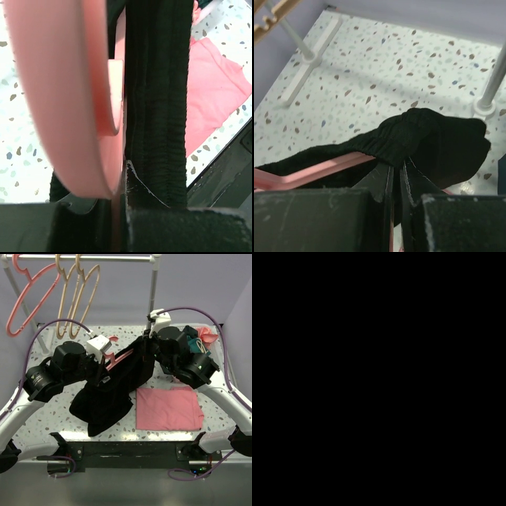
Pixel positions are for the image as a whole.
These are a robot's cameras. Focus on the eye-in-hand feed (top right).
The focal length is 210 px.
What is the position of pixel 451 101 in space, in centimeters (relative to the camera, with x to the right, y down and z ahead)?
(19.3, -6.8, 54.6)

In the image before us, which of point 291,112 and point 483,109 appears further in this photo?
point 291,112

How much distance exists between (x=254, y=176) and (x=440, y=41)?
61.9 centimetres

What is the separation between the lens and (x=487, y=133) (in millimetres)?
490

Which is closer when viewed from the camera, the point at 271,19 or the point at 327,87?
the point at 271,19

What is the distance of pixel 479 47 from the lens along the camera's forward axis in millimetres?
583

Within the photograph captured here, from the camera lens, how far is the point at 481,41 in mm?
588

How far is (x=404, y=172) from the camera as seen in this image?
9.8 centimetres

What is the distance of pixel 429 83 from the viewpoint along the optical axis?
58.1 centimetres

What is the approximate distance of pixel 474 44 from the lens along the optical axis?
0.591 meters

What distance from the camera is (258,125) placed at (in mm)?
681

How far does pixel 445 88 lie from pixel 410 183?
0.525 meters

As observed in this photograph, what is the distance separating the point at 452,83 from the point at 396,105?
169 mm

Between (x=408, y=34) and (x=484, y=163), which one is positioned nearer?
(x=484, y=163)

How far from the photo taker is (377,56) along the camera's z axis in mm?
663

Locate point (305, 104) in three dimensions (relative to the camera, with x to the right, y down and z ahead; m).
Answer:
(-0.231, -0.068, 0.665)

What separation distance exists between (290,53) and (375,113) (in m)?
0.432

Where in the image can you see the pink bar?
(305,173)

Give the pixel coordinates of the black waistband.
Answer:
(437, 136)
